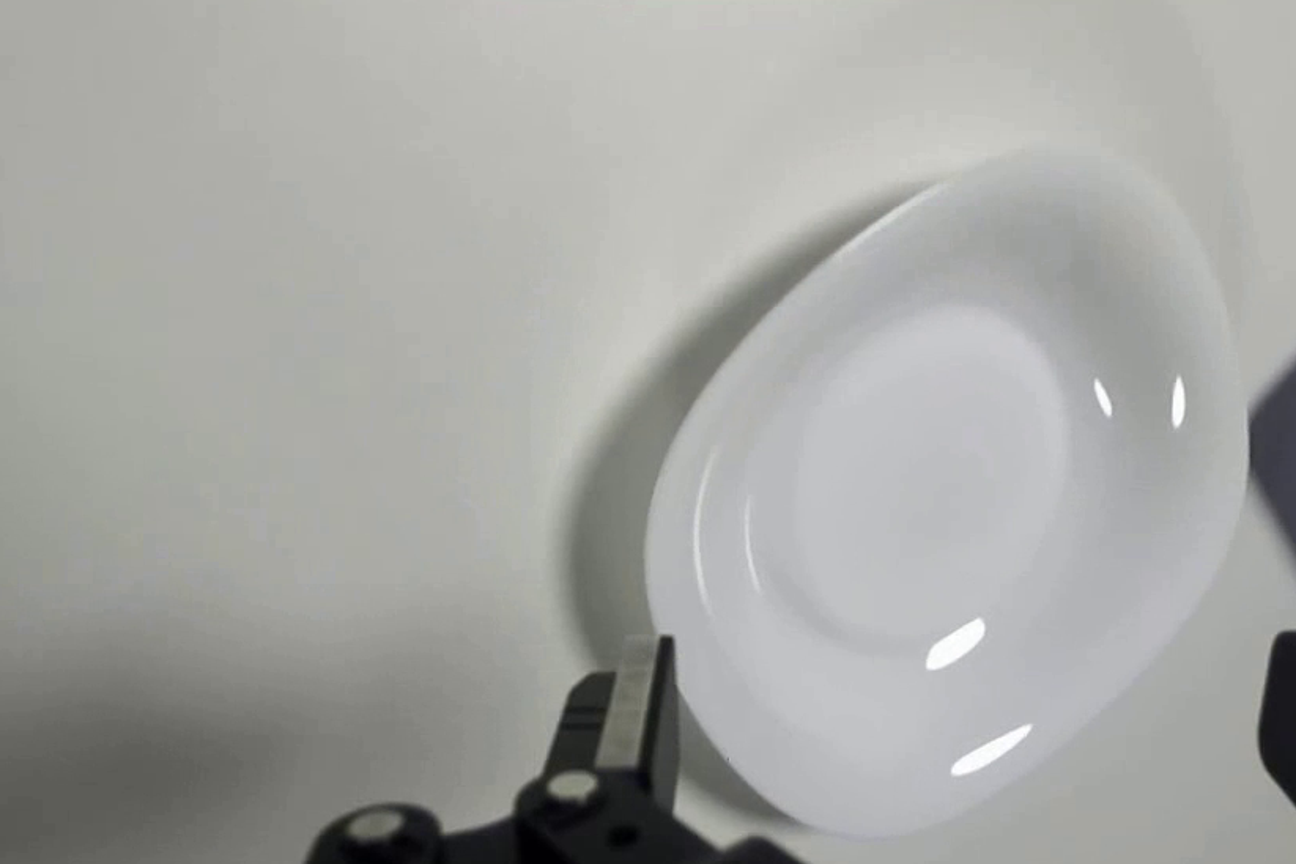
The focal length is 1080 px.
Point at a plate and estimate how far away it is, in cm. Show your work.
Pixel: (933, 468)
Endpoints: (705, 736), (1202, 252)
Span in the image = sqrt((1202 - 705)^2 + (736 - 252)^2) = 694 px
True span ≈ 21.9 cm
Depth = focal length * true span / span in the image = 1080 * 21.9 / 694 = 34.1 cm
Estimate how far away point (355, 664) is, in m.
0.307
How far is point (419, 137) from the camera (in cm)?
26.2
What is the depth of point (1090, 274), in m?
0.350
